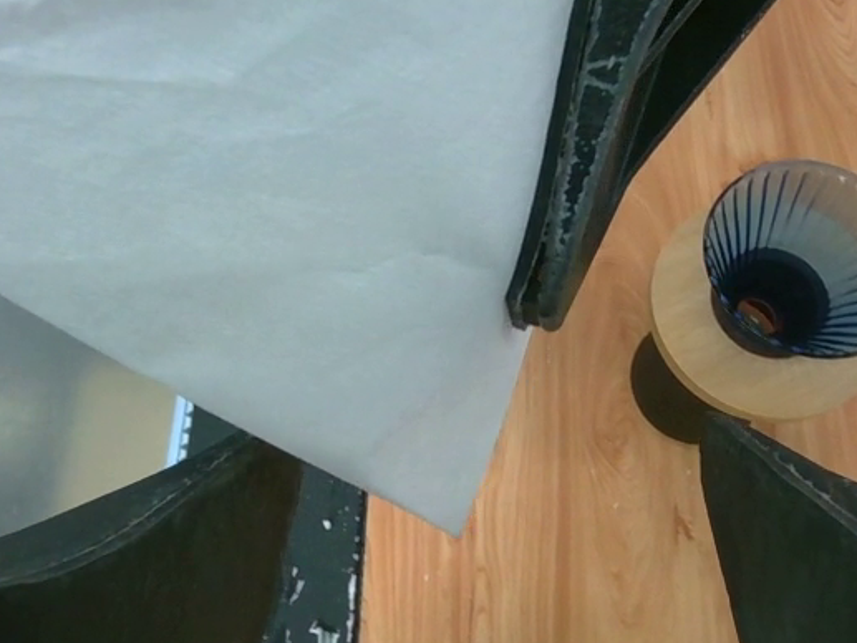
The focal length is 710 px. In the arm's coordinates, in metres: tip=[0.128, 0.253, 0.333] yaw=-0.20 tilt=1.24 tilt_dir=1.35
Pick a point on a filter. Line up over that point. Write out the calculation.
Filter: at (813, 252)
Going straight down, the gripper lands at: (476, 434)
Offset right in the image ≈ 0.168 m
Offset up in the image ≈ 0.134 m
Image right, in the arm's axes = (cos(yaw), sin(yaw)) = (cos(-0.20), sin(-0.20)) = (0.980, -0.199)
Image up, in the arm's axes = (-sin(yaw), cos(yaw)) = (0.199, 0.980)
Move = offset right * image right + offset up * image up = 0.168 * (0.980, -0.199) + 0.134 * (0.199, 0.980) = (0.191, 0.098) m
Goal = tip + move = (0.128, 0.253) + (0.191, 0.098) = (0.319, 0.351) m
Distance to move = sqrt(0.191^2 + 0.098^2) = 0.215 m
Already lined up (within 0.02 m)? 0.215 >= 0.02, so no
